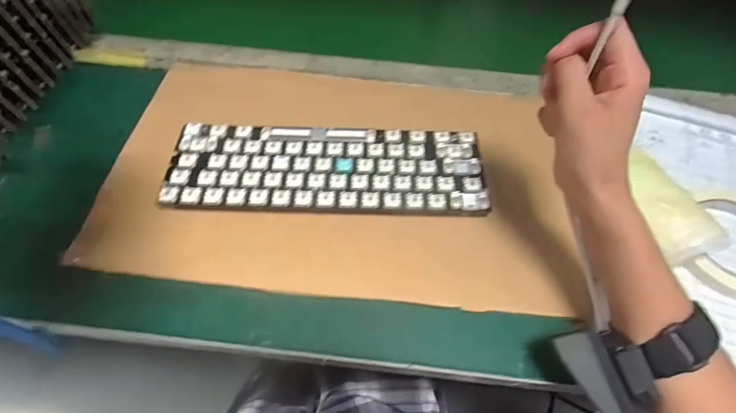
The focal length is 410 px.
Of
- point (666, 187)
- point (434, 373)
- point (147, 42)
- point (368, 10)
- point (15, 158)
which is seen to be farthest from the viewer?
point (368, 10)

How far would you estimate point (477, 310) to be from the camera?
0.315 meters

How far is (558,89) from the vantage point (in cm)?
25.7

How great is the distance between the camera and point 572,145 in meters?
0.256

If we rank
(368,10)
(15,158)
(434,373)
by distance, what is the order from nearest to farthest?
(434,373), (15,158), (368,10)

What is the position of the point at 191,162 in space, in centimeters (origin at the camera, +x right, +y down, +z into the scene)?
(-15.9, -3.9, 36.8)

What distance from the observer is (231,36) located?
0.870 meters

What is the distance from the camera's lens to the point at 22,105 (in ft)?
1.238

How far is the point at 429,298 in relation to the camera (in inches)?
12.64

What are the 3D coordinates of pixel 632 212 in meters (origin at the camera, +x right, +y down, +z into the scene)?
(0.166, 0.004, 0.258)

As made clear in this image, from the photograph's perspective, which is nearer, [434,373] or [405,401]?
[434,373]

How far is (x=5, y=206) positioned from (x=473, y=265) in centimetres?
40.8

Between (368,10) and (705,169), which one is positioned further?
(368,10)

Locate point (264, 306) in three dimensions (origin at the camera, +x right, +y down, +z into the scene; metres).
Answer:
(-0.079, 0.077, 0.316)

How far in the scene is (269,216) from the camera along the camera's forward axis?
34.4 centimetres

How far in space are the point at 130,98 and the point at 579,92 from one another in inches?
17.02

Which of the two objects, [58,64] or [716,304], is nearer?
[716,304]

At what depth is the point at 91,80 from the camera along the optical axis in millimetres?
444

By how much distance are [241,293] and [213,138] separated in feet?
0.509

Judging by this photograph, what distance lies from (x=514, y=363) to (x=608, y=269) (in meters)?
0.095

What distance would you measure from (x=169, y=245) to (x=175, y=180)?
6.0 centimetres

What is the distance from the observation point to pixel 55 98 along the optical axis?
1.379 feet

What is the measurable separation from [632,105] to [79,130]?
0.476 metres
